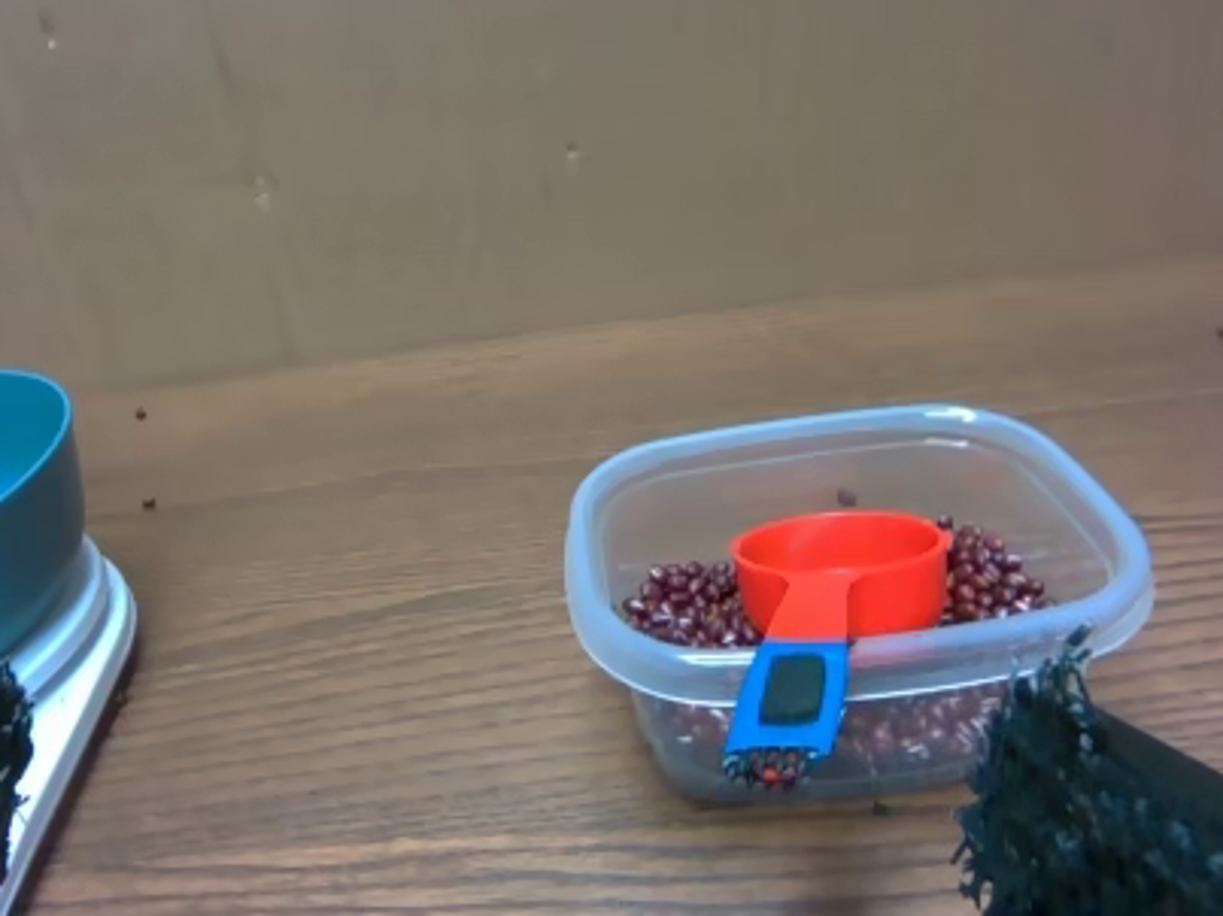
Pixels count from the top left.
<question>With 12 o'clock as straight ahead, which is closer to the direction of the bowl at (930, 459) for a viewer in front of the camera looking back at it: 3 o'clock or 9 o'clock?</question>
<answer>9 o'clock</answer>
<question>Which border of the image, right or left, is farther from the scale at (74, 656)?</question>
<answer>right</answer>
